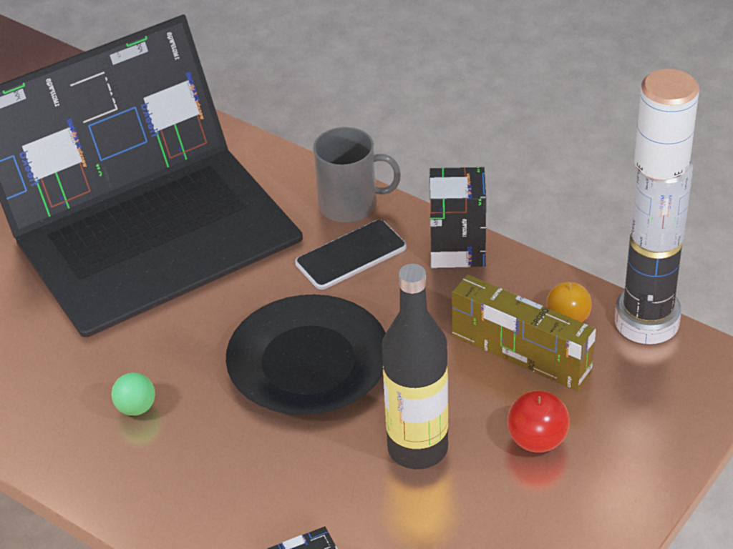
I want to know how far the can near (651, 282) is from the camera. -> It's roughly 2.05 m from the lens.
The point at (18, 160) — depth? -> About 2.29 m from the camera.
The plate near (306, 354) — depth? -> Maybe 2.14 m.
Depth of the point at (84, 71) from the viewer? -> Around 2.30 m.
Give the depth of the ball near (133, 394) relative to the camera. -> Approximately 2.04 m.
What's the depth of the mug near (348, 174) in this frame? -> 2.26 m, roughly.
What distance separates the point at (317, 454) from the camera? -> Roughly 2.02 m.
